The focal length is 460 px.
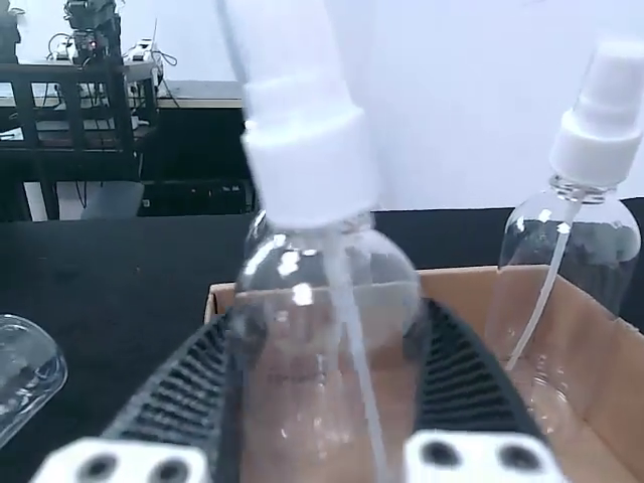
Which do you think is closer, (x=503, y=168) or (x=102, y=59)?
(x=503, y=168)

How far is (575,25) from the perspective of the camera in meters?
0.543

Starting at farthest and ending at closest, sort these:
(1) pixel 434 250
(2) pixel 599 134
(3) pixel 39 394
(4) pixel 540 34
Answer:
(4) pixel 540 34 > (1) pixel 434 250 > (3) pixel 39 394 > (2) pixel 599 134

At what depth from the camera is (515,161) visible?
0.672m

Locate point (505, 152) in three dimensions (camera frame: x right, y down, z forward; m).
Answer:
(0.287, -0.129, 0.694)

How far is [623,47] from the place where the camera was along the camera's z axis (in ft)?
0.414

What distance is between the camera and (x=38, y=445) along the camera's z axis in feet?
0.574

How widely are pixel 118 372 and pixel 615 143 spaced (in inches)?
8.42

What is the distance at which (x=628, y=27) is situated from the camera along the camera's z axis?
47.4 centimetres

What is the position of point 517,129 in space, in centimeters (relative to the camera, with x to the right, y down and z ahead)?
(29.1, -15.7, 66.3)

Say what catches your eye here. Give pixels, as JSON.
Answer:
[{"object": "clear bottle", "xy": [323, 292]}, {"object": "cardboard box", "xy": [595, 343]}]

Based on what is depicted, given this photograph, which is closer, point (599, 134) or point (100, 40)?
point (599, 134)

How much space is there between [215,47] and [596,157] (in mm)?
1719

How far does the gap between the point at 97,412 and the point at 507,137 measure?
2.169 feet

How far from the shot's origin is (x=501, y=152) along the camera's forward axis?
0.702 meters

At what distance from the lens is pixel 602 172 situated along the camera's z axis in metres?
0.143

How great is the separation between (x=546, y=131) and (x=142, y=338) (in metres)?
0.576

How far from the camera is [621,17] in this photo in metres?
0.481
